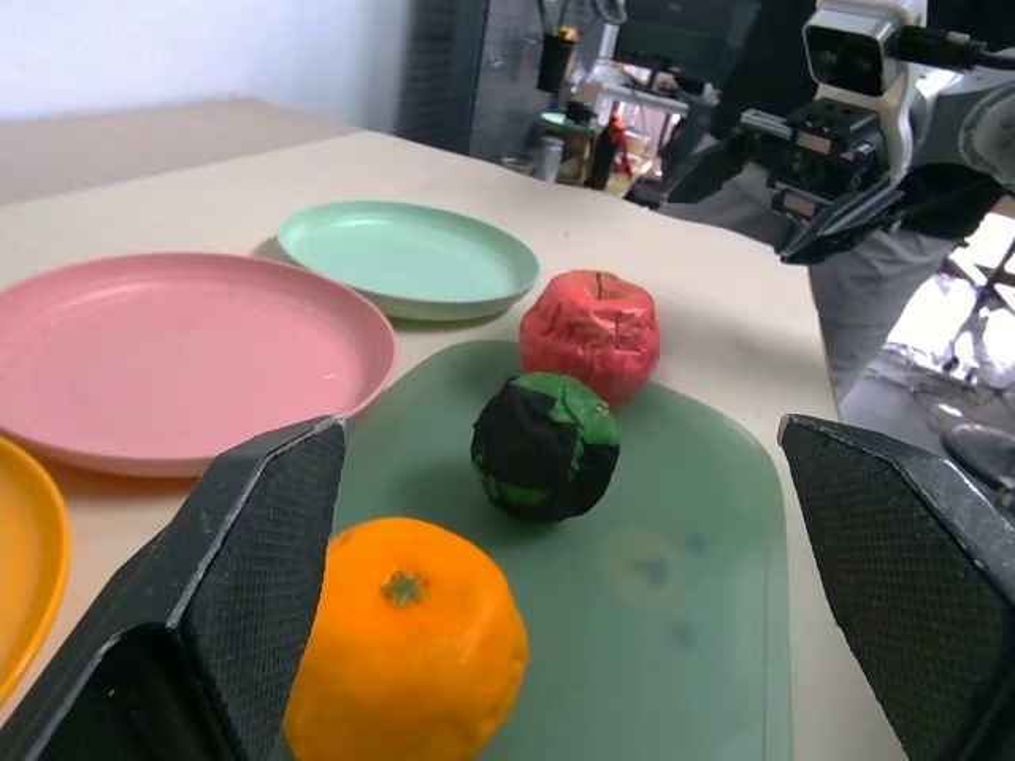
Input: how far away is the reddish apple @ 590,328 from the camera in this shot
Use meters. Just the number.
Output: 0.309
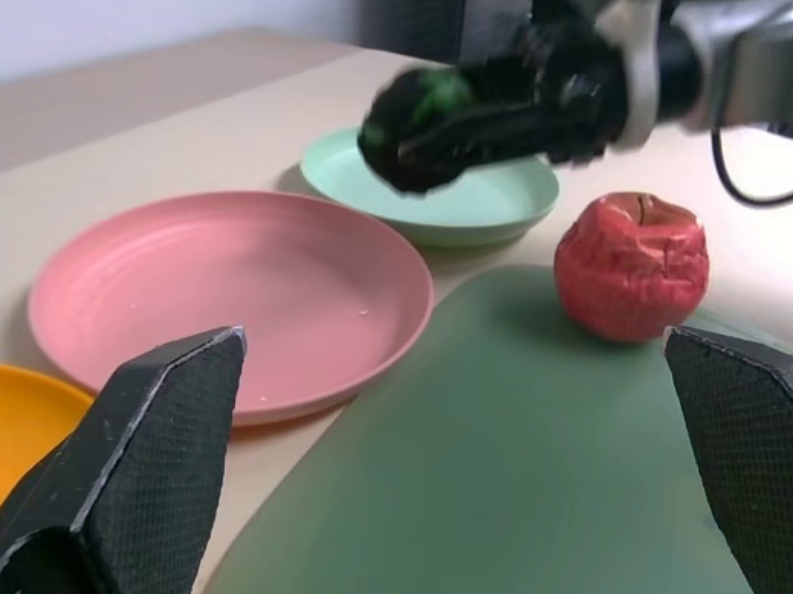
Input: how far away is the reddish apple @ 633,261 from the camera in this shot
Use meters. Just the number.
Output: 0.280
